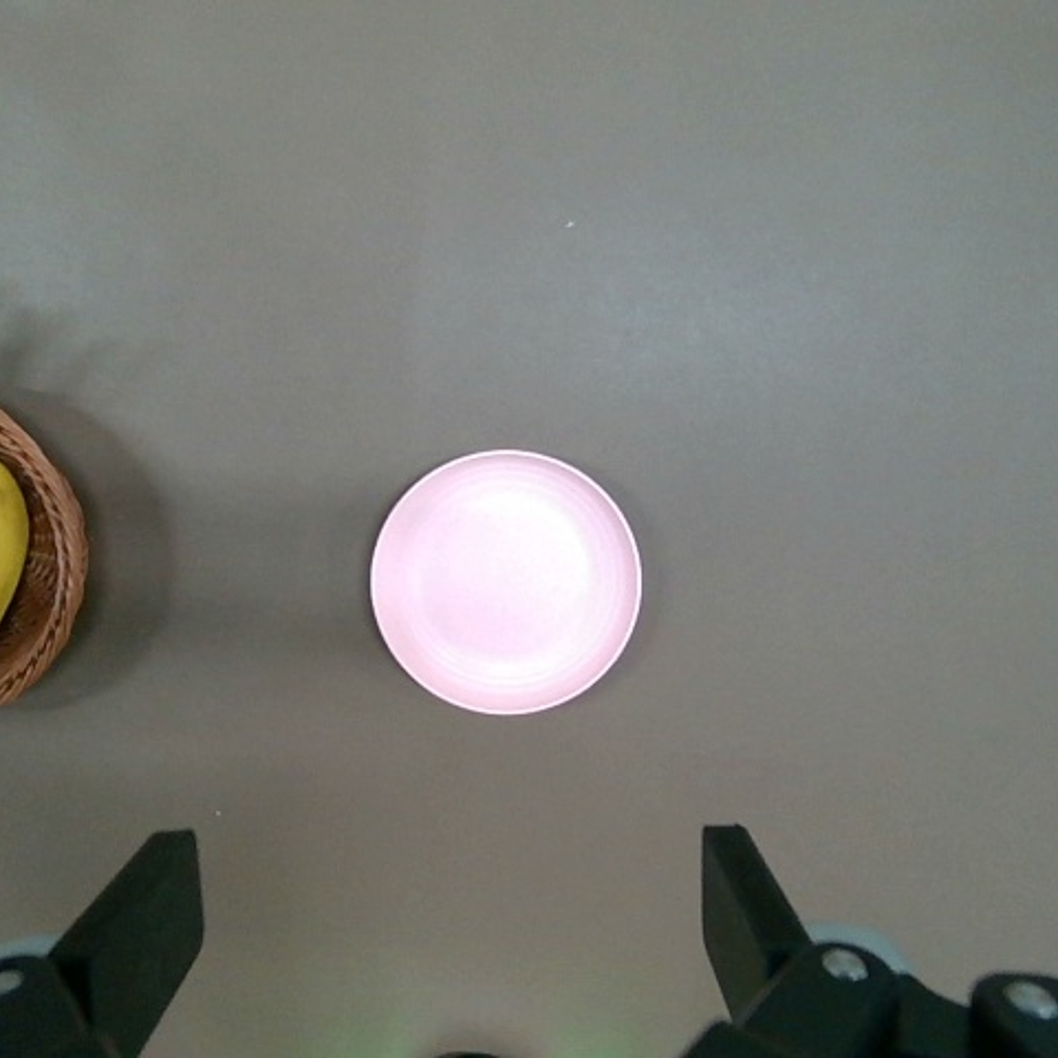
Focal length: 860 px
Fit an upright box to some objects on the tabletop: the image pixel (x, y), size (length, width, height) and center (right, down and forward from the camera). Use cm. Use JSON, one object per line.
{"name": "pink plate", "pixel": [505, 580], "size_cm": [19.4, 19.0, 1.8], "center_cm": [-1.7, 4.0, 63.6]}

